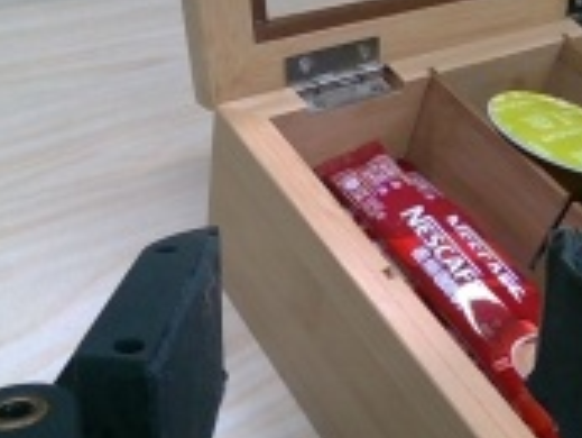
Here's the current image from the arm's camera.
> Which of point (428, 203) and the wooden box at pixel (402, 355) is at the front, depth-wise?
The wooden box at pixel (402, 355)
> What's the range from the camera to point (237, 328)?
262 mm
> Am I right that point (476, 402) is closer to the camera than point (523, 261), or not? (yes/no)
Yes
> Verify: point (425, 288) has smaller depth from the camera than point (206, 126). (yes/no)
Yes
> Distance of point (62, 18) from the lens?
384 mm
